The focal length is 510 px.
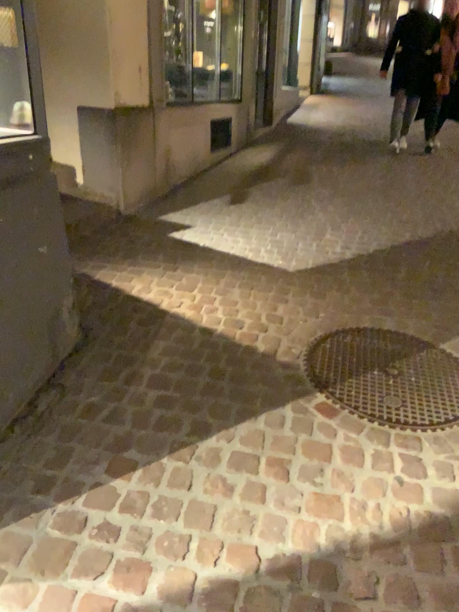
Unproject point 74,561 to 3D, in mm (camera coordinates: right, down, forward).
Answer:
(-410, 697, 1351)

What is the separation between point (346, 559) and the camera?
1.40m

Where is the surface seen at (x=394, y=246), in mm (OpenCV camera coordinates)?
(1123, -359, 3443)

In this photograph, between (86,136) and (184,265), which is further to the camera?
(86,136)

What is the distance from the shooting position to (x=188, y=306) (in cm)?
259

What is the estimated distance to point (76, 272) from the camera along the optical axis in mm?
2875

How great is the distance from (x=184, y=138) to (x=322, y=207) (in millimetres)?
1503

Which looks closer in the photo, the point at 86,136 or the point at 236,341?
the point at 236,341

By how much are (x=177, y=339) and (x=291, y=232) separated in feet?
5.42

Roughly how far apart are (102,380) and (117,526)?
69 centimetres

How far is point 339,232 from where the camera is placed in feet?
12.0

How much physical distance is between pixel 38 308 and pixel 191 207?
2.25 meters

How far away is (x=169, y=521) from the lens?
1472 mm

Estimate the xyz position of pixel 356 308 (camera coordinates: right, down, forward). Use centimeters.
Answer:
(66, 5, 265)

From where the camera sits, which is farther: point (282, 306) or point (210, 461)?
point (282, 306)

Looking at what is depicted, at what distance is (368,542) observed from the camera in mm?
1428

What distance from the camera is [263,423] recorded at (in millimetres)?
1854

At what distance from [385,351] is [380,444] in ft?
1.99

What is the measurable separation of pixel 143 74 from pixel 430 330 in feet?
8.63

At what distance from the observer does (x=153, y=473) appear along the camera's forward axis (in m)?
1.62

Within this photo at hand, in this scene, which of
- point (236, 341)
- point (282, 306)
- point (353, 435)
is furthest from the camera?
point (282, 306)

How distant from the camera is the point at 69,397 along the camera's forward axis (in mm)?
1941

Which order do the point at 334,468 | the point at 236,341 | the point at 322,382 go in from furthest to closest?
the point at 236,341 > the point at 322,382 > the point at 334,468
